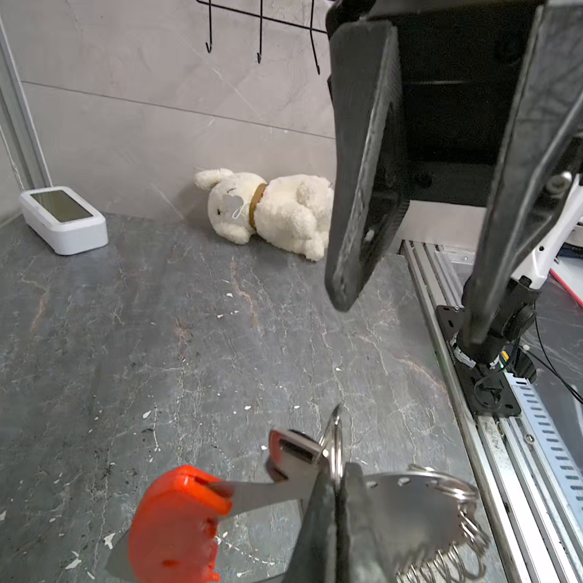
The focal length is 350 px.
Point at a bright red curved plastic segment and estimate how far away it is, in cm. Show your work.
Location: (173, 526)
Endpoints: (129, 530), (216, 544)
Apparent size = sqrt((216 - 129)^2 + (544 - 530)^2) = 88 px
Real size: about 3.6 cm
Distance from the camera = focal length * real size / apparent size = 350 * 3.6 / 88 = 14.3 cm
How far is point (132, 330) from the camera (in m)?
0.46
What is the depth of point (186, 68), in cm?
57.8
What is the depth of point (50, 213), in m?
0.54
